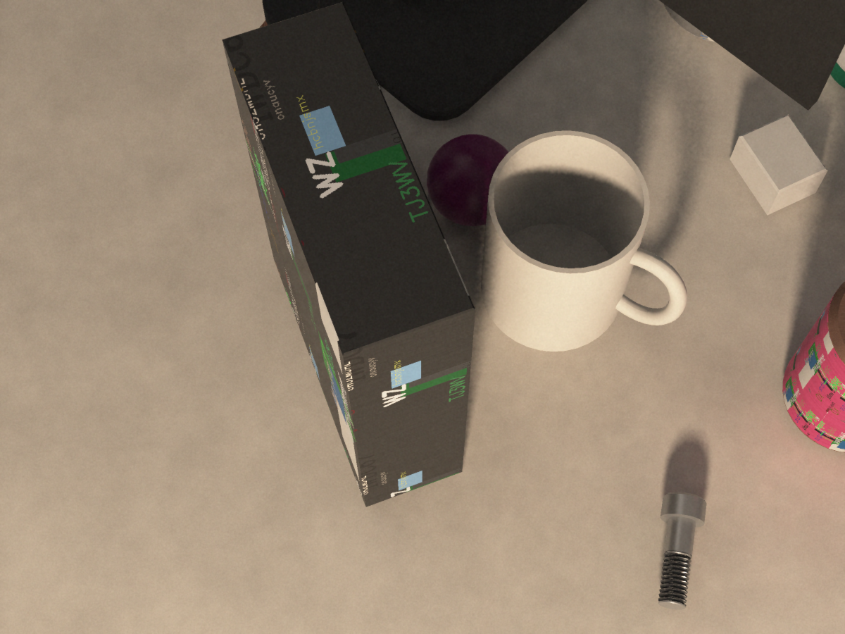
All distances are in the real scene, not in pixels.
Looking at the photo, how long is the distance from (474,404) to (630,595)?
144 mm

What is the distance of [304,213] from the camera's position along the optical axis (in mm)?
602

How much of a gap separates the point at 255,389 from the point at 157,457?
71 millimetres

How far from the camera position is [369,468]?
0.73 metres

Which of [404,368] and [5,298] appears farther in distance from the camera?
[5,298]

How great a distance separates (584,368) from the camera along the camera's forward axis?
829 millimetres

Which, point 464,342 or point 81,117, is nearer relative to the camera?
point 464,342

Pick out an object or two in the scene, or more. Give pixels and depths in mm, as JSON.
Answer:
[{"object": "box", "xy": [357, 250], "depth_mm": 595}, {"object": "bolt", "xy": [679, 545], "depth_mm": 766}]

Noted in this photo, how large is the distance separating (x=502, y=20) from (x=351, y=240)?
37.0cm

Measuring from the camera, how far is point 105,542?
0.79 metres

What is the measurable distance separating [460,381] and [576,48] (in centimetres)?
34.6

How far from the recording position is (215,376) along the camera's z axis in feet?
2.72

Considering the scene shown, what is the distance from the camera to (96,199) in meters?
0.88

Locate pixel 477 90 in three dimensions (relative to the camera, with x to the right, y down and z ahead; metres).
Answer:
(0.036, -0.148, 0.896)

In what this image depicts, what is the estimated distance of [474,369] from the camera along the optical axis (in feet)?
2.72

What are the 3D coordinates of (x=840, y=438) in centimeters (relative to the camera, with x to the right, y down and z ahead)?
(23.9, 7.0, 78.5)

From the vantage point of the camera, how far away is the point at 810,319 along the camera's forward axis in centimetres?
84.1

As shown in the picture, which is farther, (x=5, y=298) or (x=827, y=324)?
(x=5, y=298)
